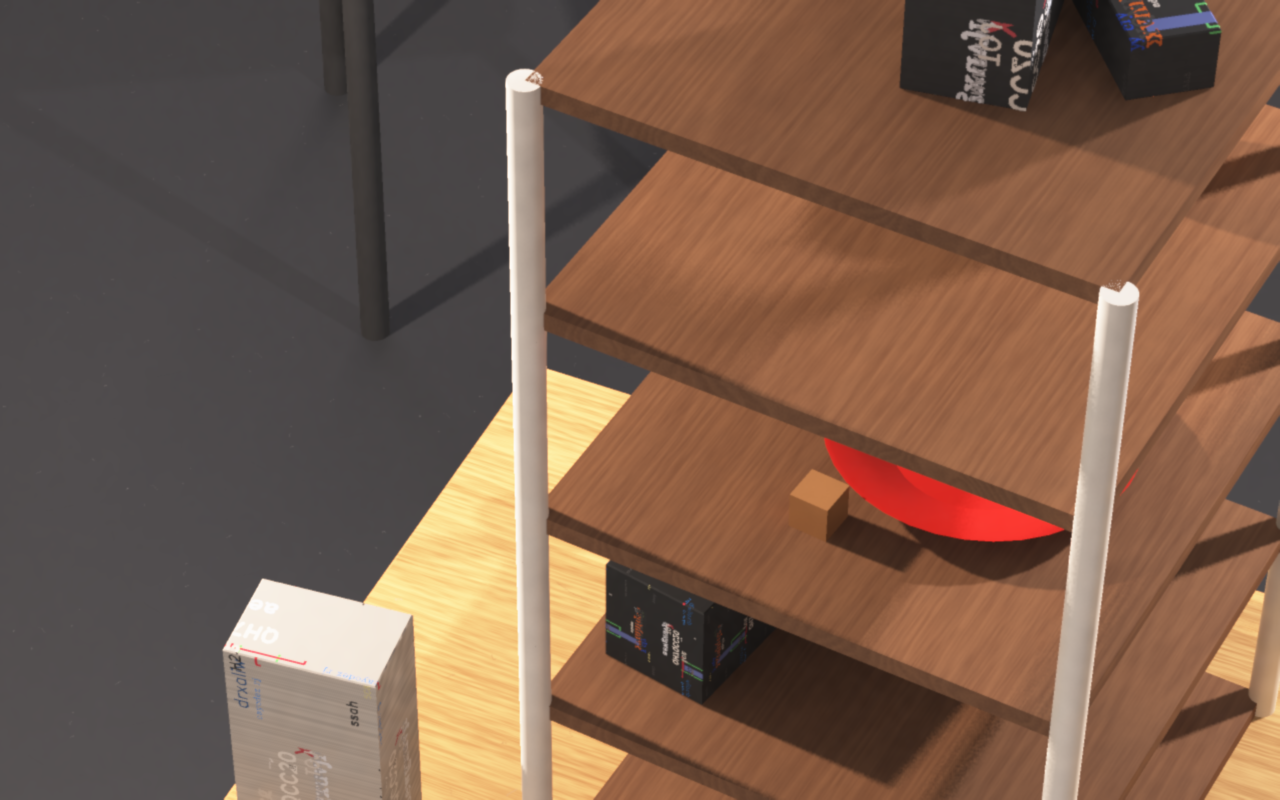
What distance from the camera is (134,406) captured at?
3645 mm

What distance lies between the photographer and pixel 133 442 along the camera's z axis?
11.840 feet

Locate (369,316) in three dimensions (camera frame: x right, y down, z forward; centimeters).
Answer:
(-25.6, -7.9, 369.4)

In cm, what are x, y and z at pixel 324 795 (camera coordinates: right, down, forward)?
(-18.2, 22.8, 224.8)

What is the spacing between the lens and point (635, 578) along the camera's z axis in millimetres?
2148

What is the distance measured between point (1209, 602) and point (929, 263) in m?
0.346

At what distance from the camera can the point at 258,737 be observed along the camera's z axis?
7.323ft

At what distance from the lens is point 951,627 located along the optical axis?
6.629 ft

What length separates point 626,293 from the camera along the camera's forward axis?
1.990 metres

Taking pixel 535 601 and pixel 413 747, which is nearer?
pixel 535 601

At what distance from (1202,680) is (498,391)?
1.368 m

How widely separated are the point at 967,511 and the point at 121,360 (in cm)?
175.1

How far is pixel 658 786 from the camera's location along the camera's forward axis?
2.328 meters

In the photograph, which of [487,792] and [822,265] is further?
[487,792]

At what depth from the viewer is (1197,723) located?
2368 mm

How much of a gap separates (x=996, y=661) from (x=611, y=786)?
0.394m

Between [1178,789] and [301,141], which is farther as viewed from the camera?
[301,141]

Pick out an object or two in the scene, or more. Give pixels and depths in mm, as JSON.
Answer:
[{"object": "cube", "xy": [818, 505], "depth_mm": 2053}]
